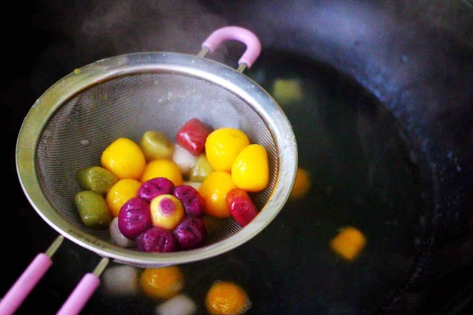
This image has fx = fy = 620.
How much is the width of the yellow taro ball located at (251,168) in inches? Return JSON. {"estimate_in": 0.8}
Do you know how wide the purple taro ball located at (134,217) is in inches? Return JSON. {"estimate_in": 0.7}
